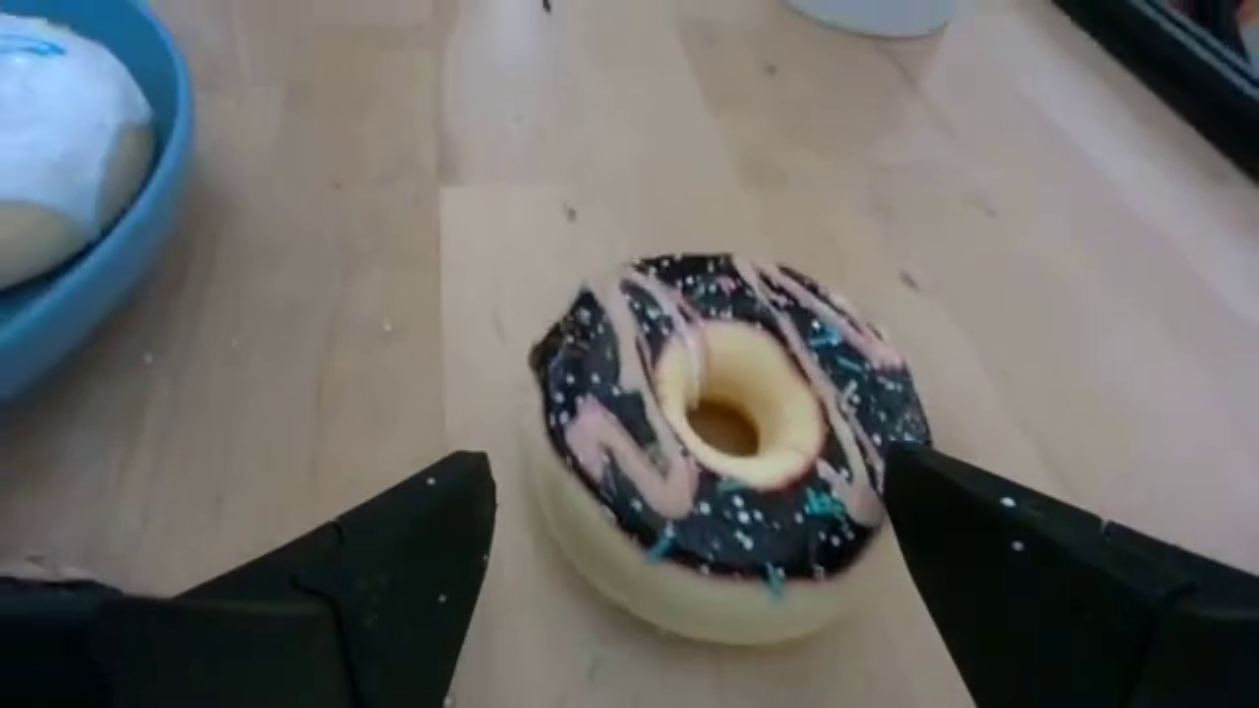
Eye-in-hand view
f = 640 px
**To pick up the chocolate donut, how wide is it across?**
Around 6.1 cm

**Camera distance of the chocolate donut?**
Around 11.1 cm

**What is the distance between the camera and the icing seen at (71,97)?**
Around 12.3 cm

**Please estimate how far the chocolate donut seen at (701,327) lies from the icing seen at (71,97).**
Around 13.0 cm

